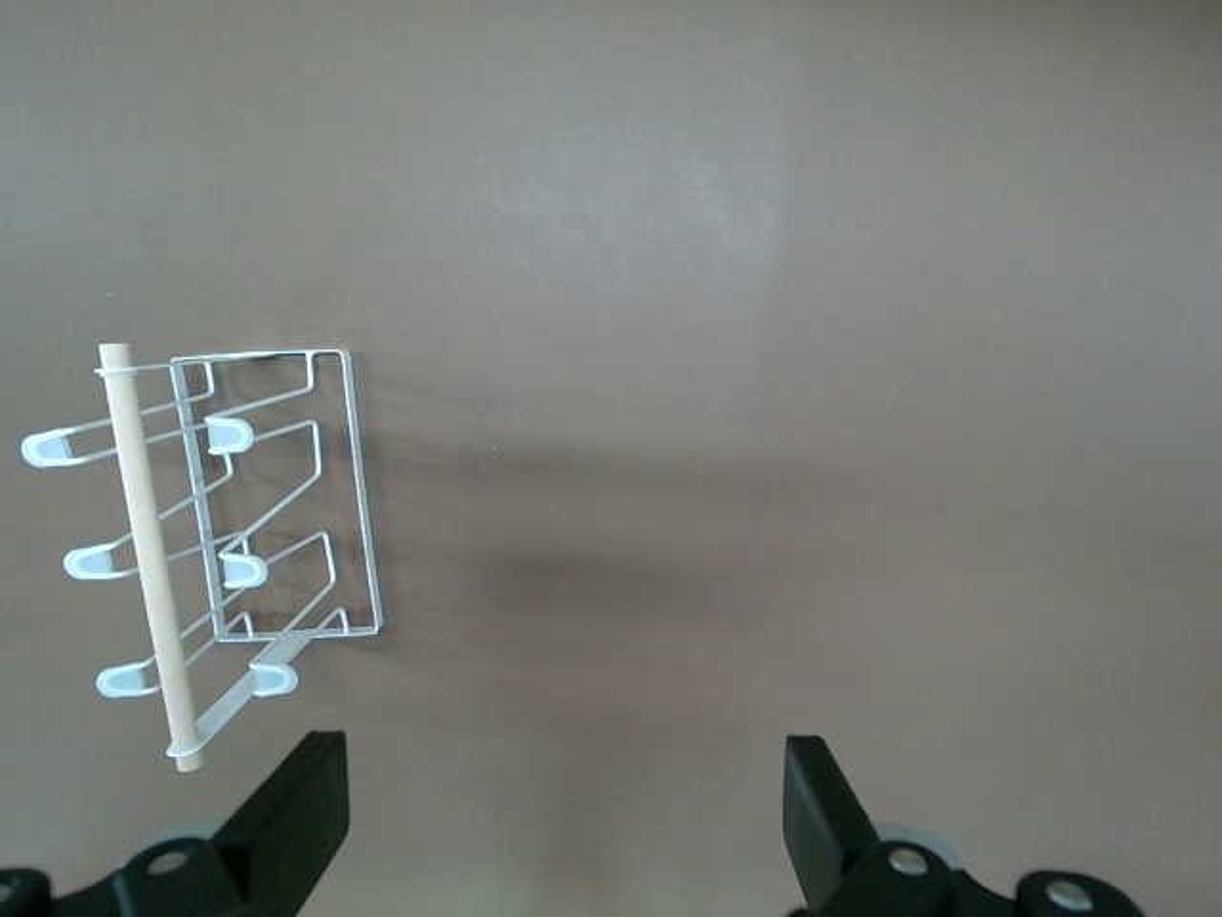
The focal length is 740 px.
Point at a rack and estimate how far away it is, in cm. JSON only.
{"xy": [287, 583], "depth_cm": 59.6}
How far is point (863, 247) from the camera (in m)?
0.537
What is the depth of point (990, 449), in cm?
56.9
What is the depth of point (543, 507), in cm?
58.1
